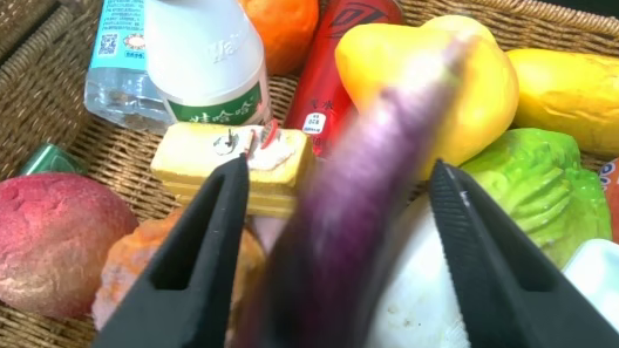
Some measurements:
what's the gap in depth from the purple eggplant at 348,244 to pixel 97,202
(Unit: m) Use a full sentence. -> The depth offset of pixel 97,202 relative to the purple eggplant at 348,244 is 0.038 metres.
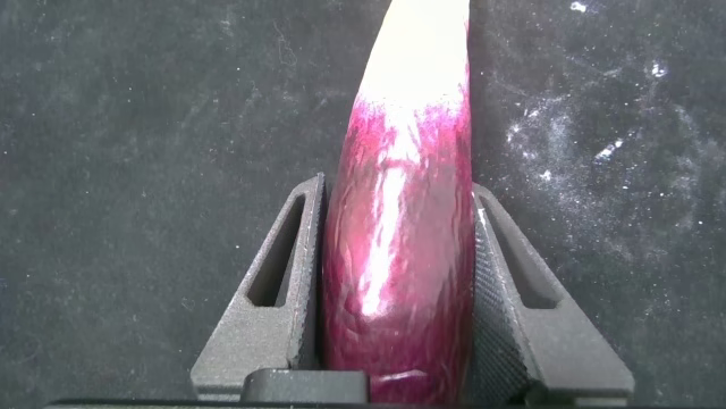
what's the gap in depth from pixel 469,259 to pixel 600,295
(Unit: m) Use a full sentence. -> The depth offset of pixel 600,295 relative to pixel 469,259 is 0.024 metres.
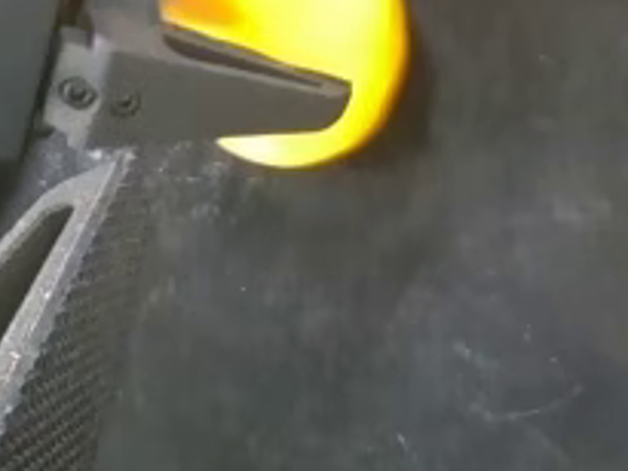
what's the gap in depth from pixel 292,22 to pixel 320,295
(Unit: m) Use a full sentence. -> The depth offset of pixel 320,295 relative to pixel 292,22 is 0.041 metres.
